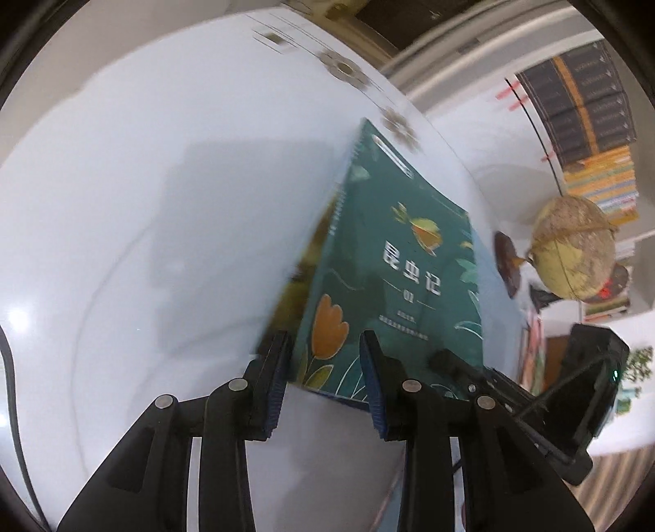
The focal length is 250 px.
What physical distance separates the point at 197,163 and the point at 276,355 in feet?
0.400

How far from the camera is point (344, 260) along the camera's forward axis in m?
0.146

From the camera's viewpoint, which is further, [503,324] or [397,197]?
[503,324]

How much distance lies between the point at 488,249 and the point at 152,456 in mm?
462

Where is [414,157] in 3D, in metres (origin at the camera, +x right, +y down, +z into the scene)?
(0.113, -0.145, 0.277)

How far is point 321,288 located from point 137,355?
103 mm

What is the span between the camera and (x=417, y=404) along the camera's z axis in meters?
0.067

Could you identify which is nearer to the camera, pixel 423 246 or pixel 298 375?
pixel 298 375

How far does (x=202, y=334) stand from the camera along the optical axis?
116 millimetres

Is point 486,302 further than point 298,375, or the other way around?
point 486,302

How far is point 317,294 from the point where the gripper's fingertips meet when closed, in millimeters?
24

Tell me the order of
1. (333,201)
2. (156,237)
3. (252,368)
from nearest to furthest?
(252,368), (156,237), (333,201)

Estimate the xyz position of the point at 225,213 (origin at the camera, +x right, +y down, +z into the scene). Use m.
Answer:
(-0.057, -0.035, 0.136)

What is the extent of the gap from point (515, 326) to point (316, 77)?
0.507m

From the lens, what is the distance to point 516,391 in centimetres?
14.6

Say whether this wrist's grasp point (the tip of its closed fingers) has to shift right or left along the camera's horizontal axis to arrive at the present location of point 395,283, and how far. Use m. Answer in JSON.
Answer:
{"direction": "right", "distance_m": 0.048}

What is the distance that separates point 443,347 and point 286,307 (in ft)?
0.394

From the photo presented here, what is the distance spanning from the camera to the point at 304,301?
0.474ft

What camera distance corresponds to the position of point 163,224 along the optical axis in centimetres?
11.4

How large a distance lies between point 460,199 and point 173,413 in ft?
1.311

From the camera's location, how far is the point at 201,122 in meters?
0.136

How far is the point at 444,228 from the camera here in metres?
0.216

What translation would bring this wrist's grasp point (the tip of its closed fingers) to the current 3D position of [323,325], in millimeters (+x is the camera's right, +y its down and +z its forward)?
(0, -8, -2)

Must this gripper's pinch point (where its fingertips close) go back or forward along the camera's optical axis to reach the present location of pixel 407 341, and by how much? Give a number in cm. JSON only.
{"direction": "forward", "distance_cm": 2.8}

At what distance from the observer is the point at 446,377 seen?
155 millimetres

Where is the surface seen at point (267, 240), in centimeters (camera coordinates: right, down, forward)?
(-3.4, -2.0, 14.7)

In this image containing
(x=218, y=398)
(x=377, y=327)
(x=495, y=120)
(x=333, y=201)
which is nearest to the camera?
(x=218, y=398)
